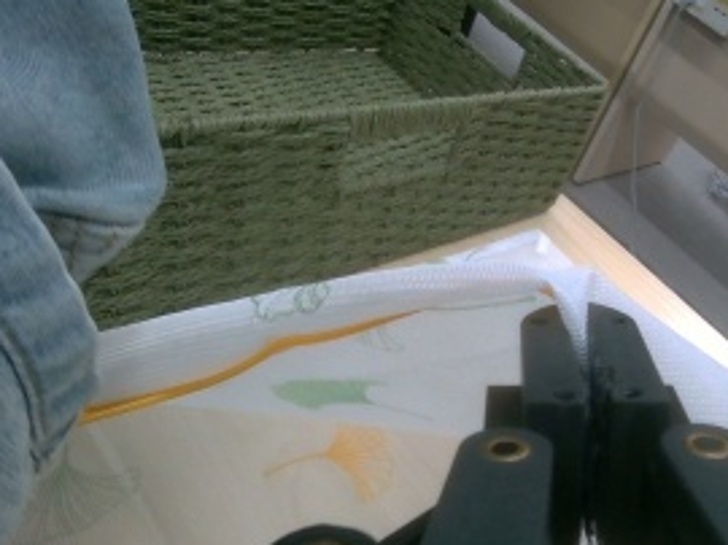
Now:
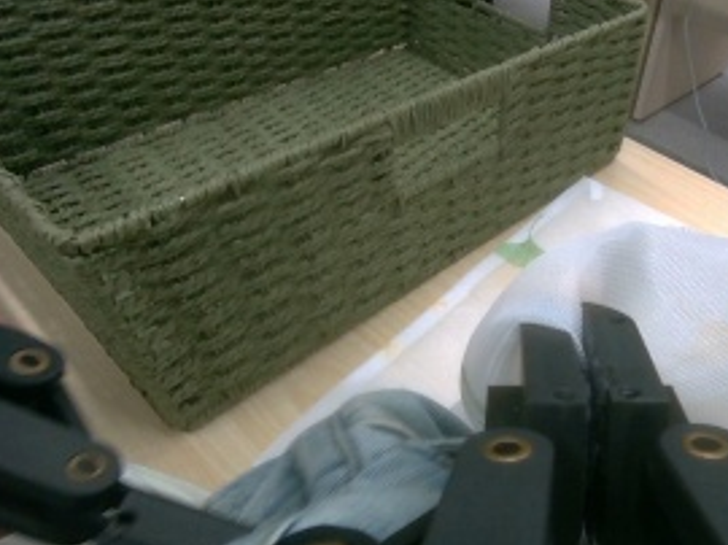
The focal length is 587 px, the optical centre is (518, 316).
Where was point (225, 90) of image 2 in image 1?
[184, 38]
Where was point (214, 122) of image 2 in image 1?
[164, 66]
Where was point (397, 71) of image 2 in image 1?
[364, 72]
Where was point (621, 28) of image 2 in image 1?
[581, 96]
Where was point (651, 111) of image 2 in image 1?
[590, 178]
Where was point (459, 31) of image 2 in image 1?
[433, 54]
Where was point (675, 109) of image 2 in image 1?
[612, 182]
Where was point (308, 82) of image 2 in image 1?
[273, 56]
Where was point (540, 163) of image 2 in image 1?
[480, 195]
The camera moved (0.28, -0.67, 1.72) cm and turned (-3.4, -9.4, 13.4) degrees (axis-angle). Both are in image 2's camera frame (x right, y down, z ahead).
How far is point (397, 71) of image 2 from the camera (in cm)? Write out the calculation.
Same point in image 1: (364, 72)
Lens distortion: small
Corrected for the turn = (364, 72) rotated by (3.4, 9.4, -13.4) degrees = (405, 71)
Disparity in x = 405 − 397 = 8 px, too small to triangulate
Estimated depth ≈ 55.0 cm
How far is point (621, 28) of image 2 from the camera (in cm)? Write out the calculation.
Same point in image 1: (581, 96)
Lens distortion: small
Corrected for the turn = (581, 96) rotated by (3.4, 9.4, -13.4) degrees = (623, 29)
Disparity in x = 623 − 621 = 2 px, too small to triangulate
Estimated depth ≈ 39.0 cm
